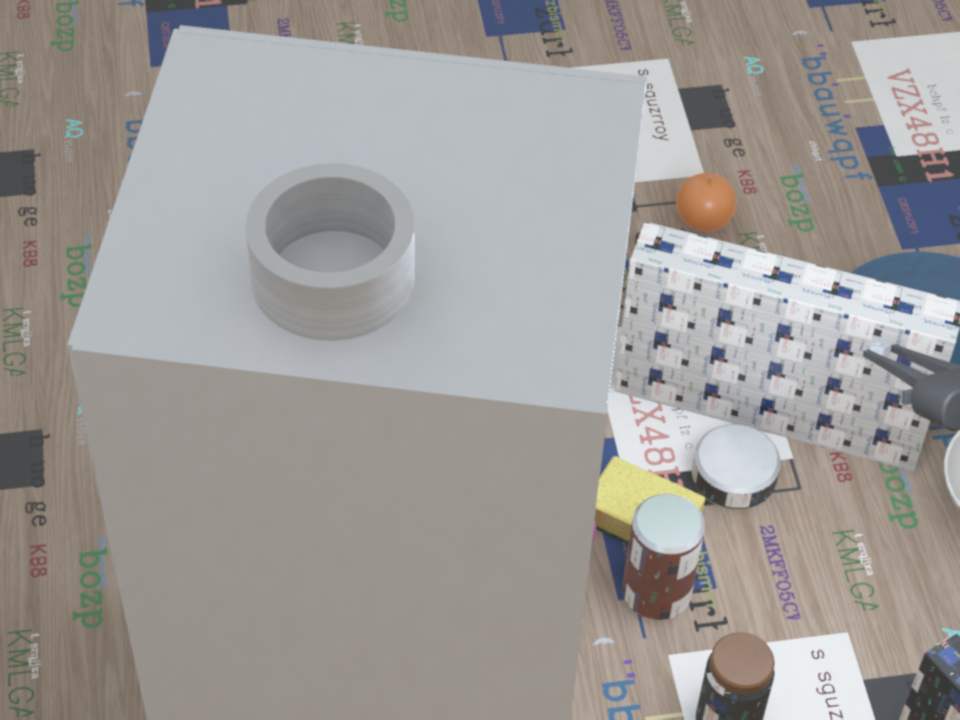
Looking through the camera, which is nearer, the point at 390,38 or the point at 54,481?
the point at 54,481

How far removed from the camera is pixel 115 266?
122.9 cm

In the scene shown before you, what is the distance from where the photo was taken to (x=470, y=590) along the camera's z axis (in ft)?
4.37

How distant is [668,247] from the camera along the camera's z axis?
1.95m

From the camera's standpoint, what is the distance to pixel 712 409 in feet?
6.78

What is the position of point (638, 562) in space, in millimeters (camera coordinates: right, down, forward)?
(145, 185, 1864)

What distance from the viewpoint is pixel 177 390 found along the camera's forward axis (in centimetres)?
120.5

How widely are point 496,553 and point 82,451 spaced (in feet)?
2.77

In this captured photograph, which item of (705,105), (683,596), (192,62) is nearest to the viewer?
(192,62)

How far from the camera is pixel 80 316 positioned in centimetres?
120.4

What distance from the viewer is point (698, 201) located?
7.200ft

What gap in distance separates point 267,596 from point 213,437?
0.579 ft

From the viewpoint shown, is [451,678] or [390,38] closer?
[451,678]

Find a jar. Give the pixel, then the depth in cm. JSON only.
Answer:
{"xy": [737, 679], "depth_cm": 175.8}

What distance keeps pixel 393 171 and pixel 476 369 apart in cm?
16.7

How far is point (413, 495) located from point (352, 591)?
127 millimetres

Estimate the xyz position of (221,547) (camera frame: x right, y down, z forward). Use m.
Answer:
(-0.169, 0.123, 1.332)

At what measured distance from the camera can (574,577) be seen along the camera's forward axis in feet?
4.28
